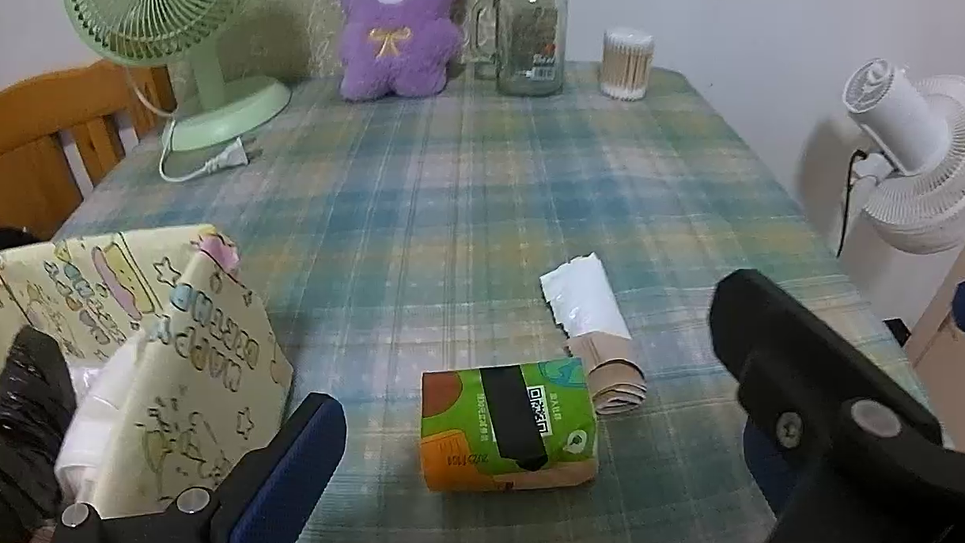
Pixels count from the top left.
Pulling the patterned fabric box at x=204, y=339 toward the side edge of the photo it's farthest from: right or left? right
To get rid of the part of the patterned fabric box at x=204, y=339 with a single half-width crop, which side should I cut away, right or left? left
